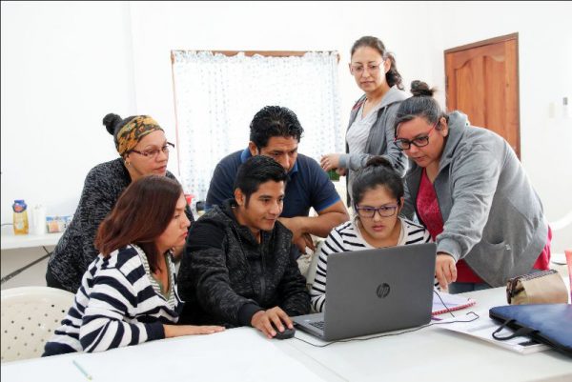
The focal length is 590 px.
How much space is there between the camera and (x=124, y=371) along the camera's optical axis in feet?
4.22

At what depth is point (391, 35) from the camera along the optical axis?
5578 millimetres

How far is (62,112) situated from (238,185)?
299 cm

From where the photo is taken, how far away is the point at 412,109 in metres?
1.88

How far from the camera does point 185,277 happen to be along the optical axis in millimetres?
1903

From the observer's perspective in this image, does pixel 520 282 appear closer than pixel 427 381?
No

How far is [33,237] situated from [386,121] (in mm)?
2651

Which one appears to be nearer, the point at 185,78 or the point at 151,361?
the point at 151,361

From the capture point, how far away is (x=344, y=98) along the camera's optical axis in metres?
5.38

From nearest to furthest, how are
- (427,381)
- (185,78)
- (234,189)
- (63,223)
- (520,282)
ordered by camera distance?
1. (427,381)
2. (520,282)
3. (234,189)
4. (63,223)
5. (185,78)

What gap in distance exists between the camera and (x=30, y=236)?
3982mm

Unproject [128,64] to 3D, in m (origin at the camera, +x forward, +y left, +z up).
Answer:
(4.70, 1.26, 1.02)

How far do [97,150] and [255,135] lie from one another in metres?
2.79

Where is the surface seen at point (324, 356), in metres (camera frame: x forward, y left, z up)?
(1.37, -0.09, -0.39)

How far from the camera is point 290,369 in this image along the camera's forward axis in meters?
1.28

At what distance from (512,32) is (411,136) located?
11.0 feet

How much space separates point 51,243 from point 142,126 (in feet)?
7.56

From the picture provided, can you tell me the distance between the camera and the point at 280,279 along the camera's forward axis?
1.93 m

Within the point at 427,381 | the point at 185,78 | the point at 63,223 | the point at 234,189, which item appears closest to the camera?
the point at 427,381

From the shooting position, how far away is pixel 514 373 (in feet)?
4.04

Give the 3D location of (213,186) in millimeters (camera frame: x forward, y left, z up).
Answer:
(2207, 274, 18)

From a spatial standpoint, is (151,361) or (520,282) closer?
(151,361)

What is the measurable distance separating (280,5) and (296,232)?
3.50 meters
